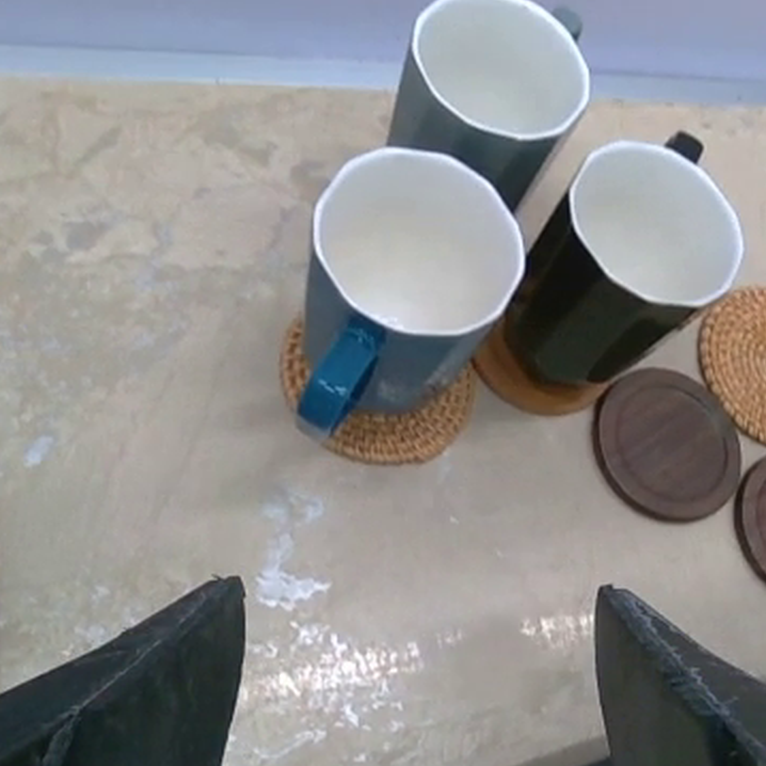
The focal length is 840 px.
If we want the gripper closer to the tan coaster at pixel (500, 370), do we nudge it right or left? Return JSON. Answer: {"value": "right"}
Which way across the photo must the black cup at pixel (636, 248) be dragged so that it reaches the blue cup at pixel (419, 252)? Answer right or left. Return JSON. Answer: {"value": "left"}
Is the black cup at pixel (636, 248) down or up from the tan coaster at pixel (500, 370) as it appears in the image? Return JSON. Answer: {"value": "up"}
Would advancing the gripper 0.5 m along its pointing direction leave the fingertips short of the point level with the black cup at pixel (636, 248)? Return JSON. Answer: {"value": false}
To reach the tan coaster at pixel (500, 370) in this image, which way should the blue cup at pixel (419, 252) go vertically? Return JSON. Answer: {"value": "down"}
